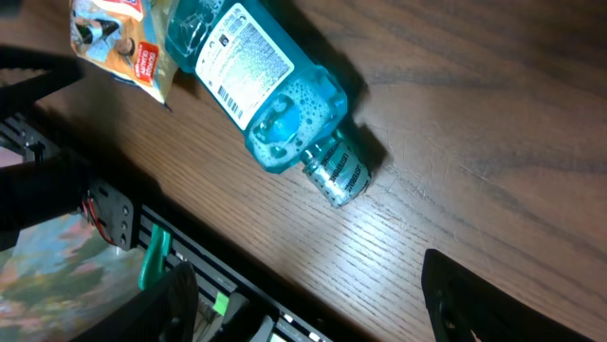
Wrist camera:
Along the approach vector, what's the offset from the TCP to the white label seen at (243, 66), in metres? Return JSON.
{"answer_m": 0.125}
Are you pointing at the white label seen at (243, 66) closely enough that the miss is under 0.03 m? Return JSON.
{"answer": false}
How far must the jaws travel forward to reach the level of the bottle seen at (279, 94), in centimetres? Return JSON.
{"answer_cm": 11.2}
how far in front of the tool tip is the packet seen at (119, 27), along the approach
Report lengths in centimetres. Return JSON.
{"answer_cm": 19.2}
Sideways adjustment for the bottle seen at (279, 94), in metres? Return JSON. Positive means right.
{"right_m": -0.013}
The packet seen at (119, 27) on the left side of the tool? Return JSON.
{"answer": true}
